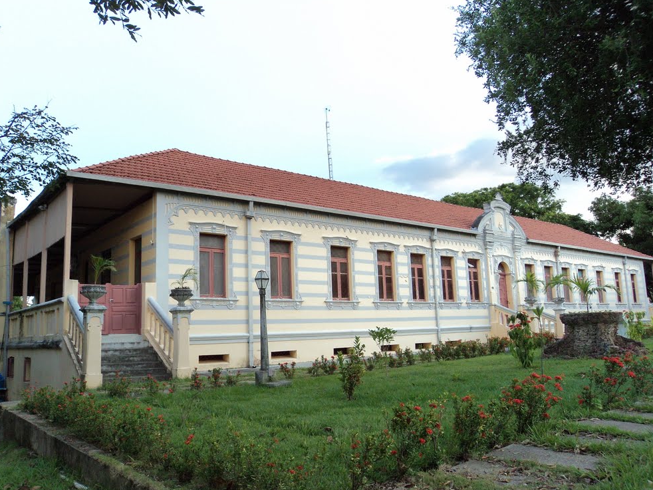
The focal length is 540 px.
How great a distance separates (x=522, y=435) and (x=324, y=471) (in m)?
2.06

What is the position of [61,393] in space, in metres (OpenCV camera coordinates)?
(-4.19, 2.35, 8.48)

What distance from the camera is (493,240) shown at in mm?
24309

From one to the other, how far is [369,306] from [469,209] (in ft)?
37.4

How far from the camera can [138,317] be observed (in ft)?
47.2

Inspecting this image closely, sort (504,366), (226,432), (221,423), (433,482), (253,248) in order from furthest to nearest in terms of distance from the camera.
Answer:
1. (253,248)
2. (504,366)
3. (221,423)
4. (226,432)
5. (433,482)

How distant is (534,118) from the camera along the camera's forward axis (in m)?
8.29

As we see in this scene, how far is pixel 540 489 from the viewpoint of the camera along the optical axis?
3.83m

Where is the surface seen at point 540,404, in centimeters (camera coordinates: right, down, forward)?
(218, 163, 552)

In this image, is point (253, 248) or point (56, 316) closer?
point (56, 316)

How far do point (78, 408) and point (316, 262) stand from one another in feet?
36.8

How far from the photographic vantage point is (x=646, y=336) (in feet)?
72.6

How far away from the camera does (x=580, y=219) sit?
46179 millimetres

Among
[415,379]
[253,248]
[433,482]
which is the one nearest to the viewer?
[433,482]

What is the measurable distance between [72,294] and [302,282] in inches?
269

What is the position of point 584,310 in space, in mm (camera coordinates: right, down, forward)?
(14218, 3591, 29786)

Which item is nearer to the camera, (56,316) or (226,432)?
(226,432)

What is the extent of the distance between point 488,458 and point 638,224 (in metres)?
43.2

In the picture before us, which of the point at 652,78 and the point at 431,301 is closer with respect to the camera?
the point at 652,78

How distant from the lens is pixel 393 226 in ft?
66.6

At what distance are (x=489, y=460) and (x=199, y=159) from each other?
15.3 meters

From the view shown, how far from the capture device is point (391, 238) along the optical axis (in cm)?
2016

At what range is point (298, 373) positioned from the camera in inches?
523
